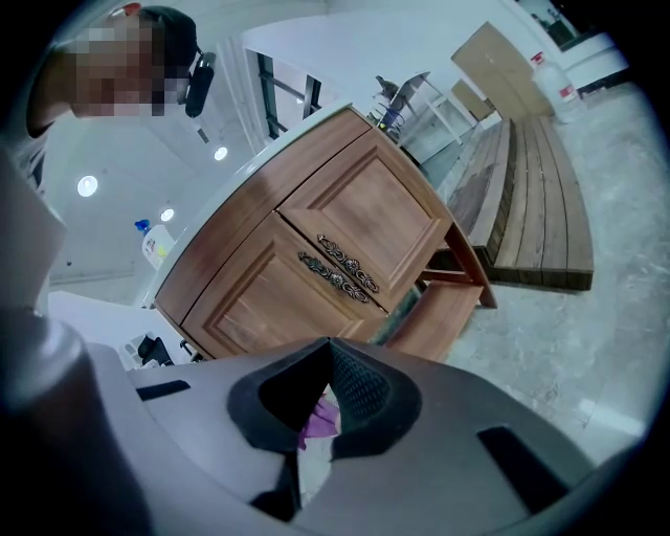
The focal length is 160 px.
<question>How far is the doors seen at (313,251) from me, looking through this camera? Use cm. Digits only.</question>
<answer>25.4</answer>
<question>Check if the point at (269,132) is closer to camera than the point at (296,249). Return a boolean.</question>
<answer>false</answer>
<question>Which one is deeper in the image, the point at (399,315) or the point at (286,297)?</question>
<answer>point at (399,315)</answer>
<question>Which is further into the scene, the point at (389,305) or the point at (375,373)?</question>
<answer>point at (389,305)</answer>
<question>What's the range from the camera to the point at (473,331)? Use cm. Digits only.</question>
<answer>41.1</answer>
